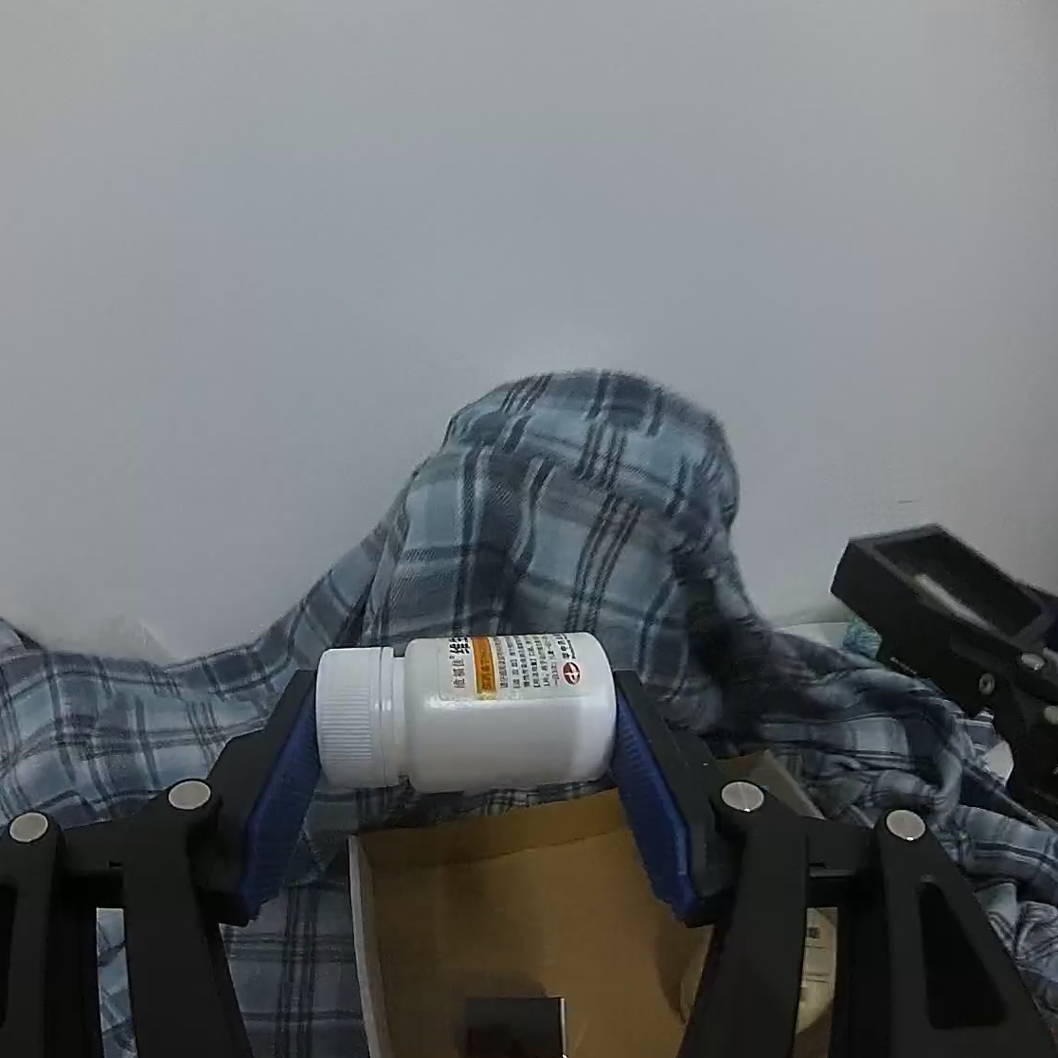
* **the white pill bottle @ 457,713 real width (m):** 0.031
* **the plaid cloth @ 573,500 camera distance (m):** 0.233
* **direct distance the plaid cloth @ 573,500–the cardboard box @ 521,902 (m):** 0.204
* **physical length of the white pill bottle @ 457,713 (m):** 0.056
